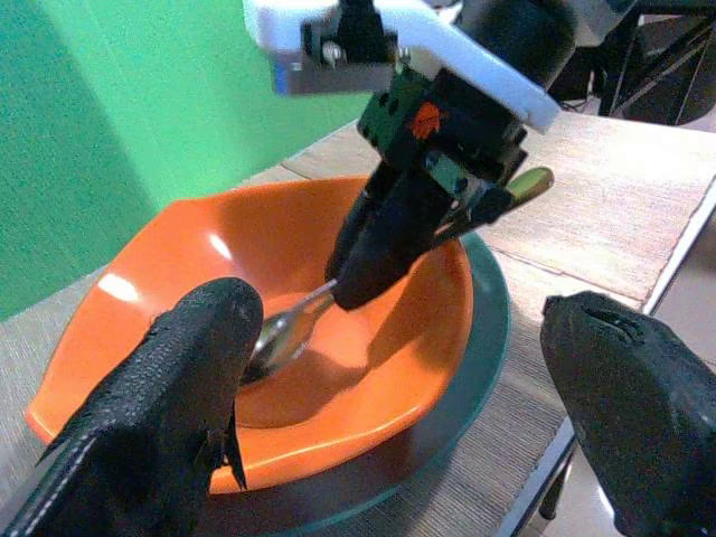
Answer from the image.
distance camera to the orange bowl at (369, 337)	24.3 cm
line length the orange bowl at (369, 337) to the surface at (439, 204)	10.3 cm
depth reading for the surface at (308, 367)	23.6 cm
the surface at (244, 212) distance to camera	27.7 cm
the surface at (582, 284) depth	26.9 cm
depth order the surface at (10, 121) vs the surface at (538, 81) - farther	the surface at (10, 121)
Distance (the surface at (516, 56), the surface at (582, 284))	16.9 cm
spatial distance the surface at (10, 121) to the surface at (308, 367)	25.9 cm
